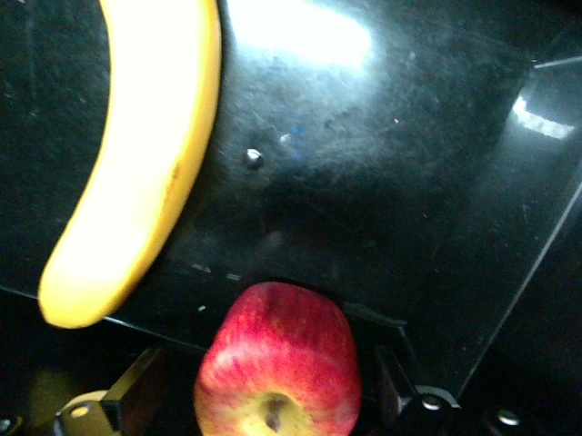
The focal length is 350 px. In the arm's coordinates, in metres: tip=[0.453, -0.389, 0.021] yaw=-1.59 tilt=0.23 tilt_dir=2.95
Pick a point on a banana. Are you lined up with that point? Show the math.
Banana: at (165, 43)
Spot straight below the gripper: (271, 355)
Gap right in the picture ≈ -0.032 m
Gap up in the picture ≈ 0.131 m
Picture right, in the arm's axes = (cos(yaw), sin(yaw)) = (cos(-1.59), sin(-1.59)) = (-0.019, -1.000)
Picture up, in the arm's axes = (-sin(yaw), cos(yaw)) = (1.000, -0.019)
Move = gap right * picture right + gap up * picture up = -0.032 * (-0.019, -1.000) + 0.131 * (1.000, -0.019) = (0.132, 0.030) m
New position = tip + move = (0.453, -0.389) + (0.132, 0.030) = (0.585, -0.359) m
Distance to move = sqrt(0.132^2 + 0.030^2) = 0.135 m
Lined up (within 0.02 m)? 0.135 >= 0.02, so no
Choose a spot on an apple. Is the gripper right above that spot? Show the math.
Apple: at (277, 372)
Spot straight below the gripper: (271, 355)
Gap right in the picture ≈ 0.007 m
Gap up in the picture ≈ 0.022 m (measured in the arm's xy plane; from this camera angle, the point appears below the landing spot)
Picture right, in the arm's axes = (cos(yaw), sin(yaw)) = (cos(-1.59), sin(-1.59)) = (-0.019, -1.000)
Picture up, in the arm's axes = (-sin(yaw), cos(yaw)) = (1.000, -0.019)
Move = gap right * picture right + gap up * picture up = 0.007 * (-0.019, -1.000) + 0.022 * (1.000, -0.019) = (0.022, -0.007) m
New position = tip + move = (0.453, -0.389) + (0.022, -0.007) = (0.475, -0.396) m
Distance to move = sqrt(0.022^2 + (-0.007)^2) = 0.023 m
Lined up (within 0.02 m)? 0.023 >= 0.02, so no
